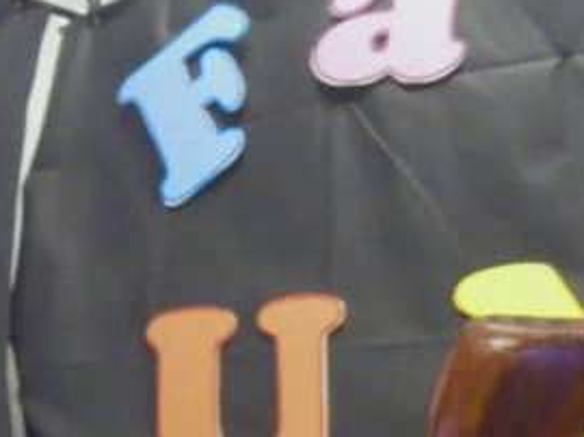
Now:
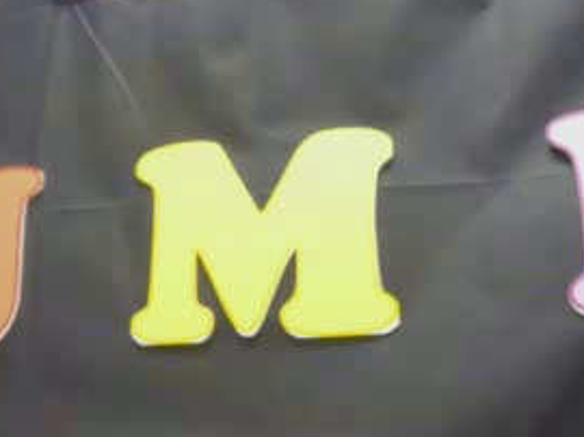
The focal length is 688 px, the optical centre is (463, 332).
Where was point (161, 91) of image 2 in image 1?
[470, 203]
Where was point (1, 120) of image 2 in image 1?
[283, 238]
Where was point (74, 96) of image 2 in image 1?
[368, 210]
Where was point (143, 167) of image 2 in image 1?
[464, 295]
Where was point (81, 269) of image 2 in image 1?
[399, 413]
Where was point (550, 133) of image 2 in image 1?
out of view
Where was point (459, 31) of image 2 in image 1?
out of view
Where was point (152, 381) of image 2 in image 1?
out of view
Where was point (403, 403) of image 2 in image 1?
out of view
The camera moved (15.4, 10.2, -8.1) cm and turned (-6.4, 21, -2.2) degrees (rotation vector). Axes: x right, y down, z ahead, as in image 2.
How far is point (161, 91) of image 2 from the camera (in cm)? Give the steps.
Same point in image 1: (470, 203)
Lens distortion: too large to triangulate
Depth ≈ 84.3 cm
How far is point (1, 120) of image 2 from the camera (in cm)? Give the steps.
Same point in image 1: (283, 238)
Lens distortion: too large to triangulate
Depth ≈ 77.7 cm
